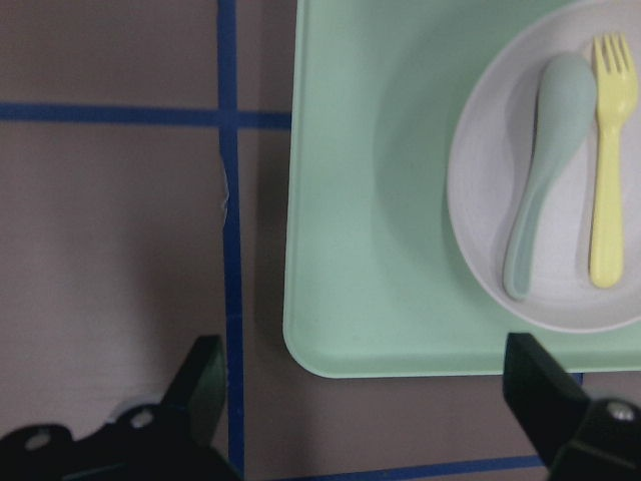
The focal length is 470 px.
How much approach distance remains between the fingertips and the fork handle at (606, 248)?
Roughly 14.8 cm.

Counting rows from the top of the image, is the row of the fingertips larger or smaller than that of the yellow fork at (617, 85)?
Larger.

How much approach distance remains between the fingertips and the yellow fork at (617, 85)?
Roughly 13.4 cm.

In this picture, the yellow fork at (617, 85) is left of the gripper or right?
Right.

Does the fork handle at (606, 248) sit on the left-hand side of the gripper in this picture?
No.

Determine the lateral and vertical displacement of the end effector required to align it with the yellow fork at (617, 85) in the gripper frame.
Right 15.0 cm, then up 10.1 cm.

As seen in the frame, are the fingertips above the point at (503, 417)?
Yes.

